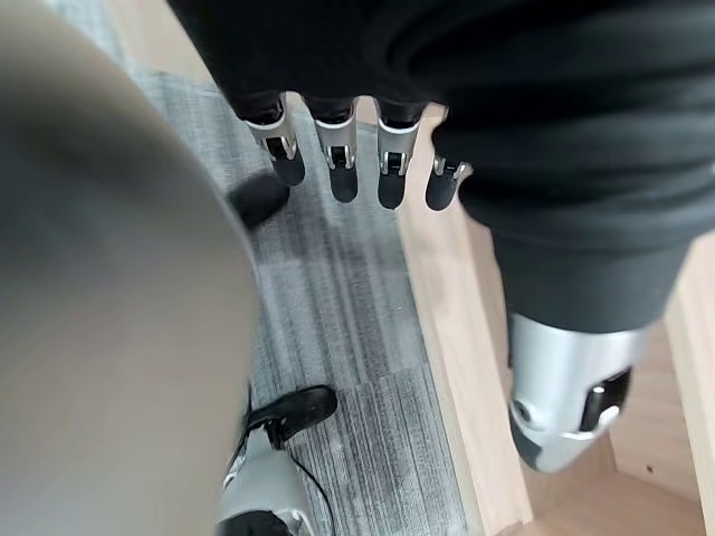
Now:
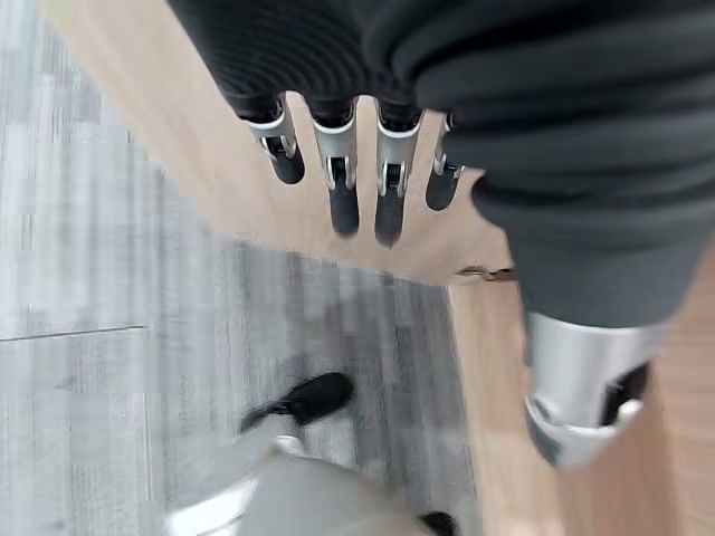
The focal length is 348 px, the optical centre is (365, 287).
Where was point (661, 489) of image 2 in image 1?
hidden
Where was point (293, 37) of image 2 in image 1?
on the gripper
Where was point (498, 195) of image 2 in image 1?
on the gripper
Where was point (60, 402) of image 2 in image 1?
out of view
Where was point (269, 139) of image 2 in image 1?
on the gripper
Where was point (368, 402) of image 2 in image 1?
[310, 239]
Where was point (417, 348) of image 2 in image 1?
hidden
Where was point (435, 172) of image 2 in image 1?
on the gripper
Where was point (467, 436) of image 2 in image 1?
[405, 262]
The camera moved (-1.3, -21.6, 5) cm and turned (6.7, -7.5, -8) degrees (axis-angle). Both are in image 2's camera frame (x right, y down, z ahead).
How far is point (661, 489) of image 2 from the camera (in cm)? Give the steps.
In image 1: hidden, so can't triangulate
Depth by eye ~ 57.7 cm
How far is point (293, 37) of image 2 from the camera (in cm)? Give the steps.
In image 1: it moves with the camera, so can't triangulate
Depth by eye ~ 6.5 cm
